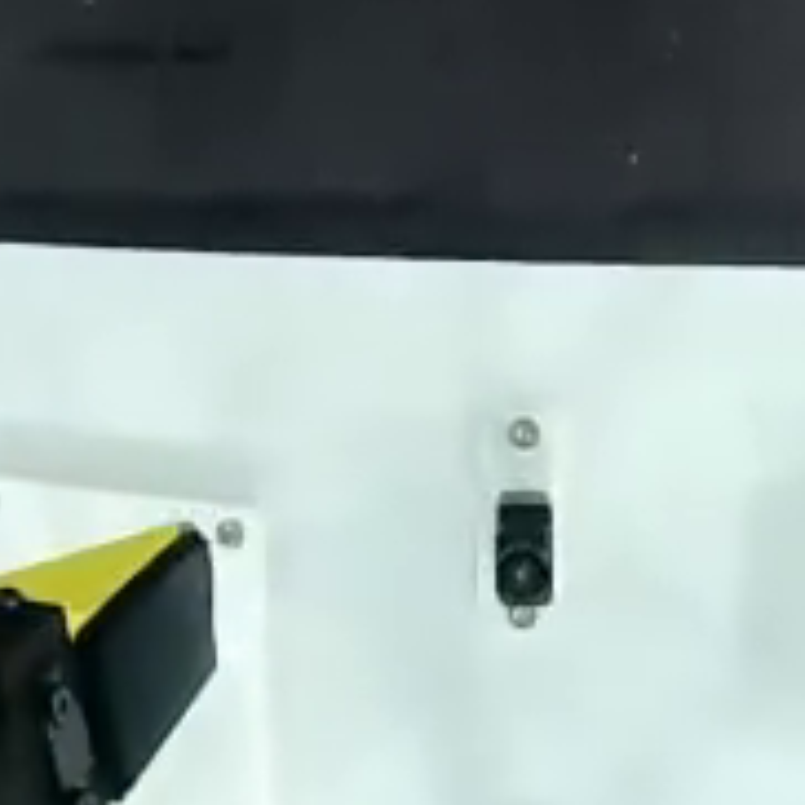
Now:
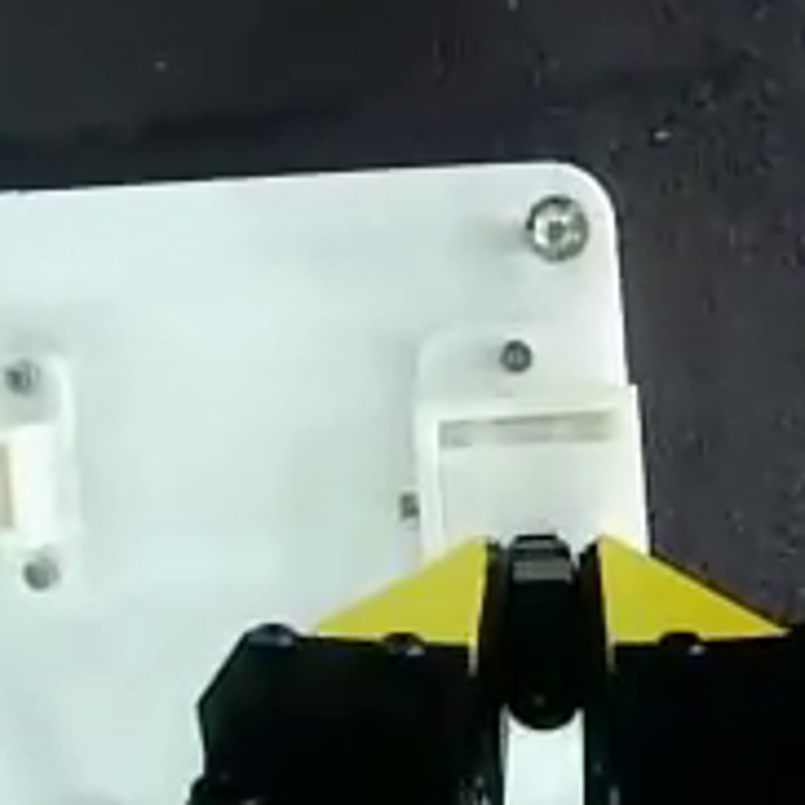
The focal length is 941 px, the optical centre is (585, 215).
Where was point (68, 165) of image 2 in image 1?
[540, 239]
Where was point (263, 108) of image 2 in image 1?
[727, 204]
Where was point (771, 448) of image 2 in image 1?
out of view
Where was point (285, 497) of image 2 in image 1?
[756, 537]
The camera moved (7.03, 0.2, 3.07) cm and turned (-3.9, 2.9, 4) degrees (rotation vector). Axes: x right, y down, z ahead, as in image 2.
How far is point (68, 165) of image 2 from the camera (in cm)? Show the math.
Same point in image 1: (540, 239)
Lens distortion: too large to triangulate
Depth ≈ 14.1 cm
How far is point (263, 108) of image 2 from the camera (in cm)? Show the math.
Same point in image 1: (727, 204)
Lens distortion: too large to triangulate
Depth ≈ 14.7 cm
